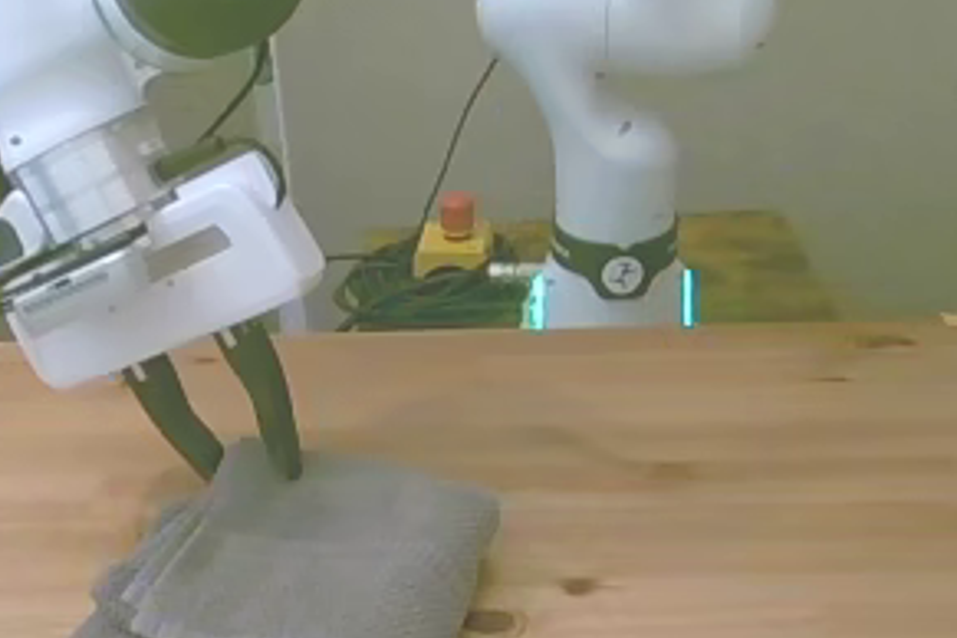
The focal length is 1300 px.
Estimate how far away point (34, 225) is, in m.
0.704
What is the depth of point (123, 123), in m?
0.688
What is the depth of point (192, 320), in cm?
72.3
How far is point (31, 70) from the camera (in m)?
0.665
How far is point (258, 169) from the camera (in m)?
0.682
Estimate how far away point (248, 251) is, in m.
0.690
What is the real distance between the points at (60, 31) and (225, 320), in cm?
17.3
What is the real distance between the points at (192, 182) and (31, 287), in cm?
12.5
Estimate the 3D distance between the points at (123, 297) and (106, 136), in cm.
9.5
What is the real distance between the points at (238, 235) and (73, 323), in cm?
13.2
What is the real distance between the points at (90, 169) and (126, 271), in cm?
6.7
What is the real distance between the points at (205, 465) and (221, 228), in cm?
16.0
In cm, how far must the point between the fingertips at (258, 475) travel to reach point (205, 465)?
3.2
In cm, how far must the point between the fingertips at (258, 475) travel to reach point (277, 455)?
3.3
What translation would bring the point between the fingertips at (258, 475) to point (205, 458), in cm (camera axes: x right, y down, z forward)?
-3.2, -1.0, 0.3
